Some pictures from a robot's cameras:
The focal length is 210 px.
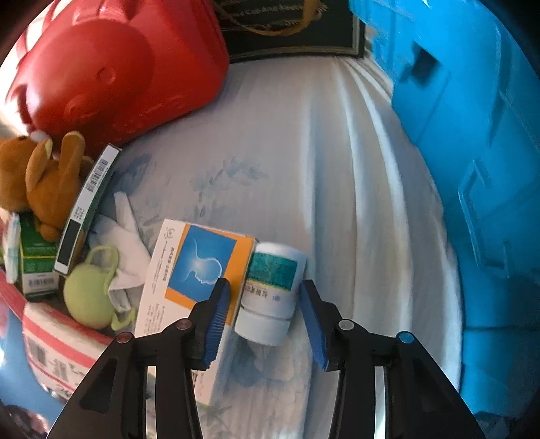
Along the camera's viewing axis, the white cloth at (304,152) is 6 inches out.
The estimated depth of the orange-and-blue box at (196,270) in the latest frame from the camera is 5 inches.
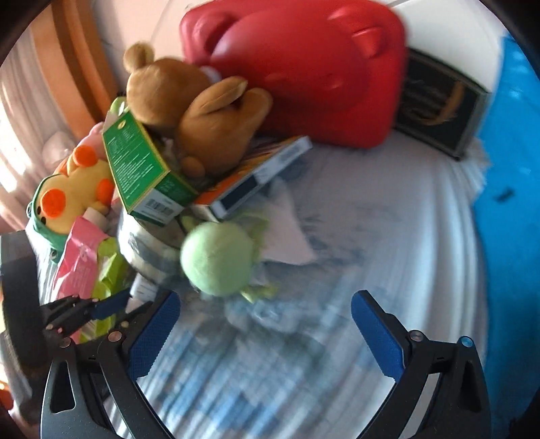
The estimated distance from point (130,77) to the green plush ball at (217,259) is 9 inches.
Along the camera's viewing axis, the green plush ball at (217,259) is 6 inches out.
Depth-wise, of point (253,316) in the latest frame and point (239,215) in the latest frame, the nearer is point (253,316) in the latest frame.
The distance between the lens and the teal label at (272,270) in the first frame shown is 5 inches.
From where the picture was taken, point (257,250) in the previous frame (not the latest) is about 5 inches away.
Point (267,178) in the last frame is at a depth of 7 inches.
